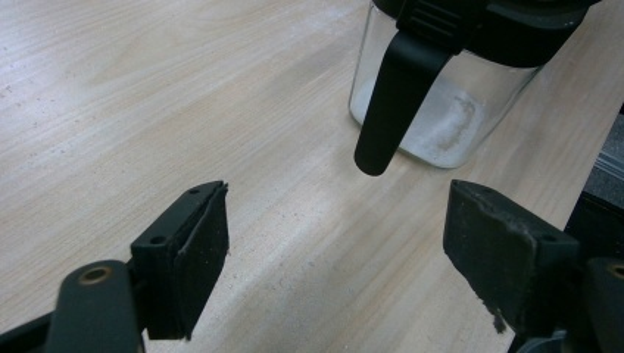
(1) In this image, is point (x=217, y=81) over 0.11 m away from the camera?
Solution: Yep.
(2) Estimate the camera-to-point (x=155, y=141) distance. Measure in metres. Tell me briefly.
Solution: It's 0.163 m away.
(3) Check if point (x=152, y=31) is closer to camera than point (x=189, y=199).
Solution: Nope.
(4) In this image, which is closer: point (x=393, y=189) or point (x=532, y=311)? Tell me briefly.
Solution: It looks like point (x=532, y=311) is nearer.
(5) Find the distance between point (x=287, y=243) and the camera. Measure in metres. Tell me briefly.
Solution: Point (x=287, y=243) sits about 0.139 m away.
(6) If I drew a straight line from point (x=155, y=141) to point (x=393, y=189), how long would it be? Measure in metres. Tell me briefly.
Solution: It's about 0.123 m.
